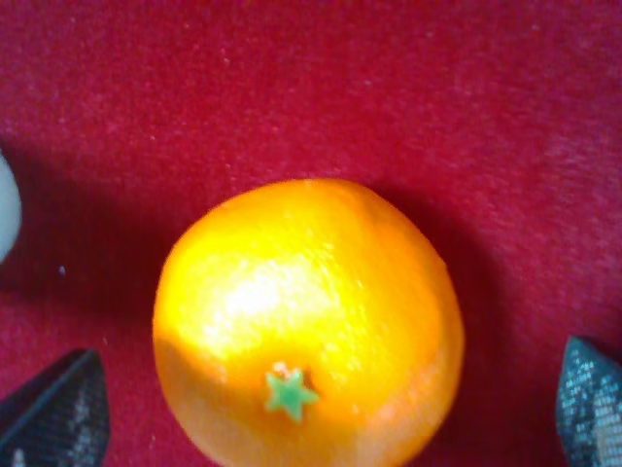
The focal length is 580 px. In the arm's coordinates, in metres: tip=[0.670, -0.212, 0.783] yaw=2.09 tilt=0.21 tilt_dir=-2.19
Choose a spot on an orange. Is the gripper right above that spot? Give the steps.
Orange: at (309, 335)
Spot straight below the gripper: (332, 382)
Gap right in the image ≈ -0.005 m
Gap up in the image ≈ 0.010 m
Image right, in the arm's axes = (cos(yaw), sin(yaw)) = (cos(2.09), sin(2.09)) = (-0.496, 0.868)
Image up, in the arm's axes = (-sin(yaw), cos(yaw)) = (-0.868, -0.496)
Move = gap right × image right + gap up × image up = -0.005 × (-0.496, 0.868) + 0.010 × (-0.868, -0.496) = (-0.006, -0.009) m
New position = tip + move = (0.670, -0.212) + (-0.006, -0.009) = (0.664, -0.221) m
Length of the move = √((-0.006)² + (-0.009)²) = 0.011 m
Lined up (within 0.02 m)? 0.011 < 0.02, so yes
